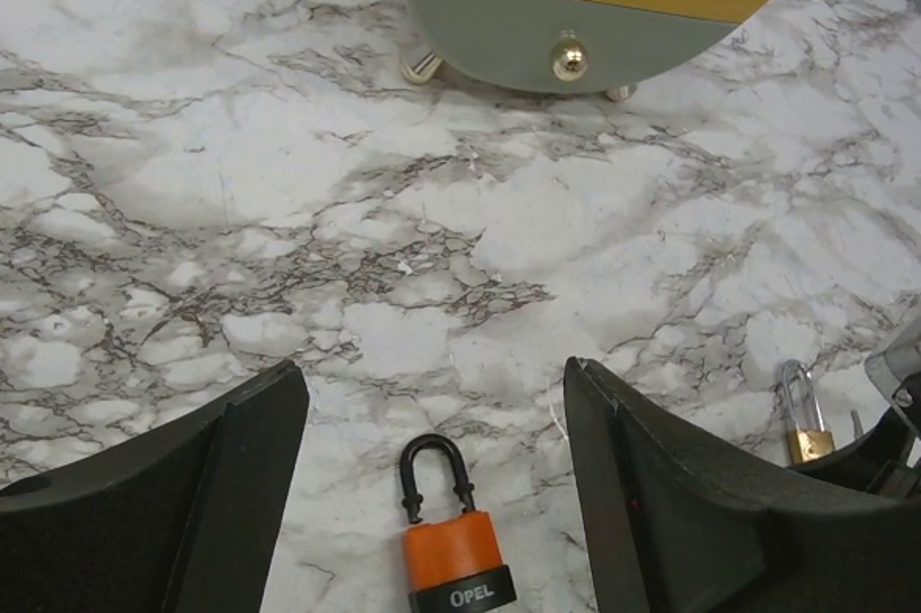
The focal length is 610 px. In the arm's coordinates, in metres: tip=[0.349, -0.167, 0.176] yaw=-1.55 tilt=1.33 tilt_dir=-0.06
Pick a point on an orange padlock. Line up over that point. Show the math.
Orange padlock: pixel (459, 576)
Spot straight below the gripper: (332, 474)
Error right in the picture: about 0.056 m
Error up in the picture: about -0.045 m
Picture right, in the arm's axes = (cos(yaw), sin(yaw)) = (cos(-1.55), sin(-1.55)) = (0.021, -1.000)
Picture up, in the arm's axes = (-sin(yaw), cos(yaw)) = (1.000, 0.021)
Move = error right * picture right + error up * picture up = 0.056 * (0.021, -1.000) + (-0.045) * (1.000, 0.021) = (-0.044, -0.057) m
New position = tip + move = (0.349, -0.167) + (-0.044, -0.057) = (0.305, -0.224) m
Distance to move = sqrt((-0.044)^2 + (-0.057)^2) = 0.072 m
Lined up before moving (within 0.02 m)? 0.072 >= 0.02, so no
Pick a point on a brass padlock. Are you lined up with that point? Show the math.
Brass padlock: pixel (809, 440)
Spot straight below the gripper: (332, 474)
Error right in the picture: about 0.290 m
Error up in the picture: about 0.031 m
Picture right, in the arm's axes = (cos(yaw), sin(yaw)) = (cos(-1.55), sin(-1.55)) = (0.021, -1.000)
Picture up, in the arm's axes = (-sin(yaw), cos(yaw)) = (1.000, 0.021)
Move = error right * picture right + error up * picture up = 0.290 * (0.021, -1.000) + 0.031 * (1.000, 0.021) = (0.037, -0.289) m
New position = tip + move = (0.349, -0.167) + (0.037, -0.289) = (0.386, -0.456) m
Distance to move = sqrt(0.037^2 + (-0.289)^2) = 0.291 m
Lined up (within 0.02 m)? 0.291 >= 0.02, so no
